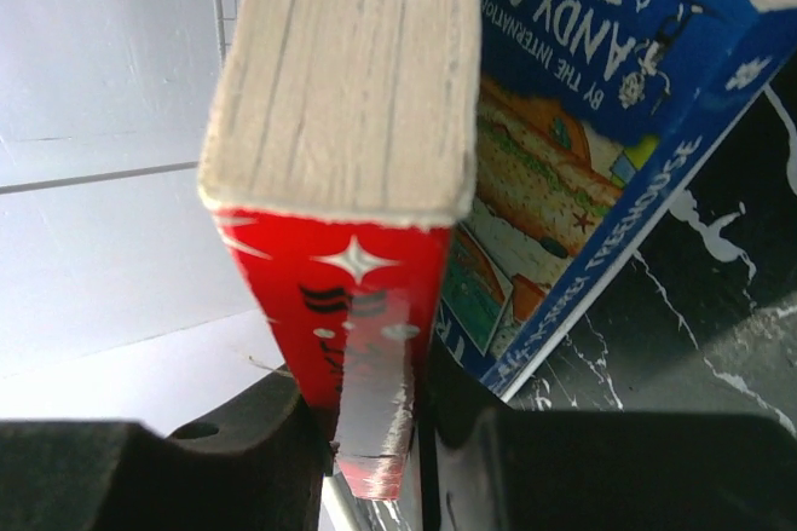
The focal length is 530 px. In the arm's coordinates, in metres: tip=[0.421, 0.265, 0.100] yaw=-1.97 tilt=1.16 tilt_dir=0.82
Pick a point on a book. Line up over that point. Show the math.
Book: pixel (339, 166)
Going straight down, the gripper lands at: (507, 294)
Gap right in the picture ≈ 0.064 m (as if seen from straight overhead; perspective puts the point's pixel left of the landing spot)
Gap up in the picture ≈ 0.076 m
Picture right, in the arm's axes = (cos(yaw), sin(yaw)) = (cos(-1.97), sin(-1.97)) = (-0.389, -0.921)
Picture up, in the arm's axes = (-sin(yaw), cos(yaw)) = (0.921, -0.389)
Move = gap right × picture right + gap up × picture up = 0.064 × (-0.389, -0.921) + 0.076 × (0.921, -0.389) = (0.045, -0.089) m
Goal = tip + move = (0.421, 0.265) + (0.045, -0.089) = (0.466, 0.176) m
Length of the move = √(0.045² + (-0.089)²) = 0.100 m
Lined up before moving (within 0.02 m)? 0.100 ≥ 0.02, so no
